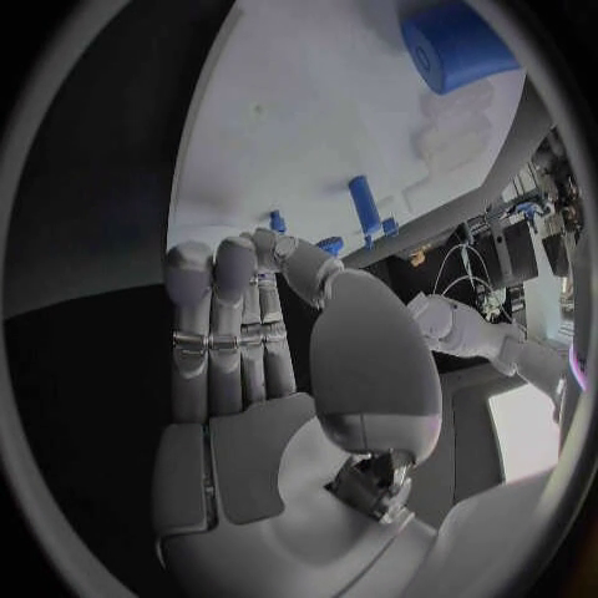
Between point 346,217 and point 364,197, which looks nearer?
point 364,197

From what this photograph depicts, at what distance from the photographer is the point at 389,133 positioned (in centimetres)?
8.7

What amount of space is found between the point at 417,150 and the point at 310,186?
106 millimetres

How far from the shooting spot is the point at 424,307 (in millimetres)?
305

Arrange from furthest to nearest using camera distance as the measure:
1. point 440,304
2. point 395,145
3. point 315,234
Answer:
point 440,304
point 315,234
point 395,145

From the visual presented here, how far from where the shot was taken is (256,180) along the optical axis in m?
0.097

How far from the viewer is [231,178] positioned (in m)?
0.088

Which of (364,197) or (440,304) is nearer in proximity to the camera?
(364,197)

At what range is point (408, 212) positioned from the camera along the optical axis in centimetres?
23.6

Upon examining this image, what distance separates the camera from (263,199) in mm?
118

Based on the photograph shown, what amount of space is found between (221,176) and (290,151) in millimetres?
42

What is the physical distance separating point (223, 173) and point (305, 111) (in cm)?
5.3

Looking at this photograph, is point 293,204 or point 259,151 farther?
point 293,204

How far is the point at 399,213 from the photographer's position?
23.4cm

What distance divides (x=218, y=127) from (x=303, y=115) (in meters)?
0.041

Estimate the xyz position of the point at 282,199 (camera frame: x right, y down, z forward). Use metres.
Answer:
(-0.010, -0.063, 0.125)

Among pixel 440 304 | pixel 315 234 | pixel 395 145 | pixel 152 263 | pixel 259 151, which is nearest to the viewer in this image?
pixel 259 151

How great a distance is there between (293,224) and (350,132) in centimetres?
10.4

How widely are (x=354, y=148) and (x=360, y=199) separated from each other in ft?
0.109

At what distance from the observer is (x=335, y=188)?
0.131m

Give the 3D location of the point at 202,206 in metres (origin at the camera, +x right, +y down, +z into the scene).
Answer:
(-0.065, -0.052, 0.101)

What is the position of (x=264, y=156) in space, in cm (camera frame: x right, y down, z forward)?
(-1.7, -6.4, 8.1)

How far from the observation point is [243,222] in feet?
0.456
